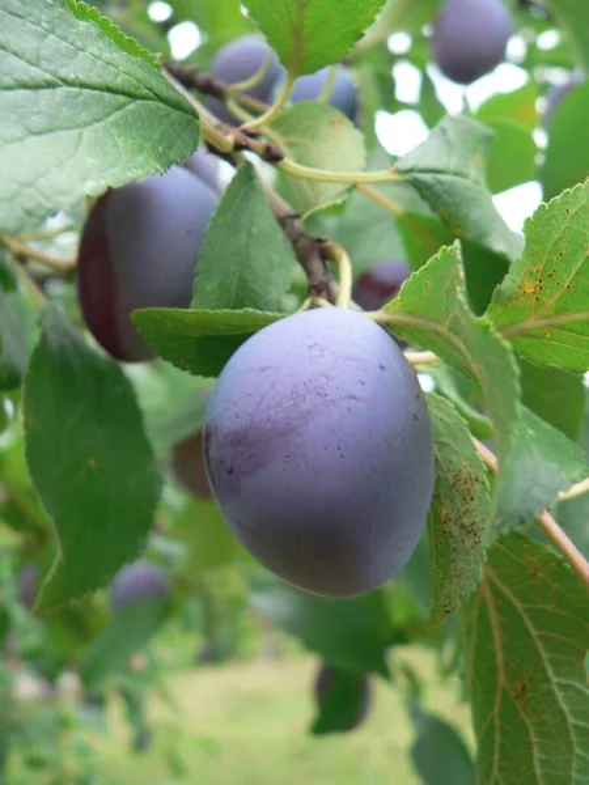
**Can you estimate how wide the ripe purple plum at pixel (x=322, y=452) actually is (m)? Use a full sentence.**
Width-wise, the ripe purple plum at pixel (x=322, y=452) comes in at 0.032 m.

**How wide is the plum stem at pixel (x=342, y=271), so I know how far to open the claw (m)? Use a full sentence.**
For the plum stem at pixel (x=342, y=271), the width is 0.002 m.

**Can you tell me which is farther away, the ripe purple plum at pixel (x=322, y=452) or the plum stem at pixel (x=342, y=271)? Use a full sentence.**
Of the ripe purple plum at pixel (x=322, y=452) and the plum stem at pixel (x=342, y=271), the one farther from the camera is the plum stem.

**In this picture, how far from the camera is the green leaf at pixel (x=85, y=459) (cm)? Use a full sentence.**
Along the camera's viewing axis, the green leaf at pixel (x=85, y=459) is 26.4 cm out.

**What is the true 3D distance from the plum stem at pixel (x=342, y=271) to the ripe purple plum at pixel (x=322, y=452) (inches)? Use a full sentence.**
A string stretched from the plum stem at pixel (x=342, y=271) to the ripe purple plum at pixel (x=322, y=452) would measure 1.6 in.

